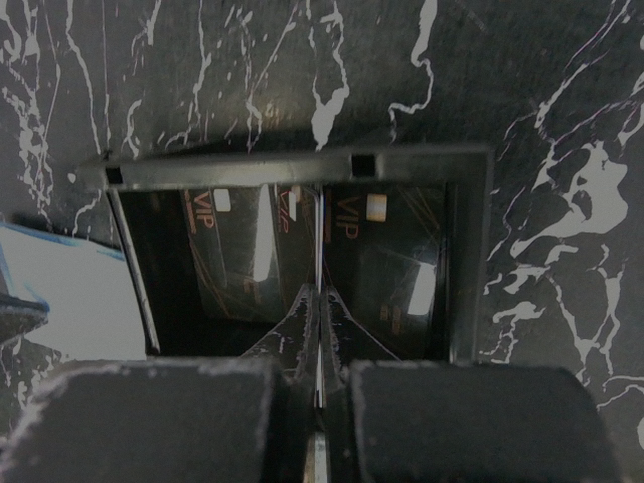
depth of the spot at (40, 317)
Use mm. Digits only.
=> 280
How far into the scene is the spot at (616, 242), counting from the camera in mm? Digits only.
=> 174
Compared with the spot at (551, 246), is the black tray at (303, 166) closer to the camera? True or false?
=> true
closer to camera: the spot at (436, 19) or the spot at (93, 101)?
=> spot at (436, 19)
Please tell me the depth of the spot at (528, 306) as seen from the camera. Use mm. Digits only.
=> 196
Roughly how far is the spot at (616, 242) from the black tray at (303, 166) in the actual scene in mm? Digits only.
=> 147
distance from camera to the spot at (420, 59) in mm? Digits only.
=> 169
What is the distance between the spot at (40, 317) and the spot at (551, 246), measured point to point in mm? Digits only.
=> 329
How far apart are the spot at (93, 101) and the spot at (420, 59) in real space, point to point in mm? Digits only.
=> 180
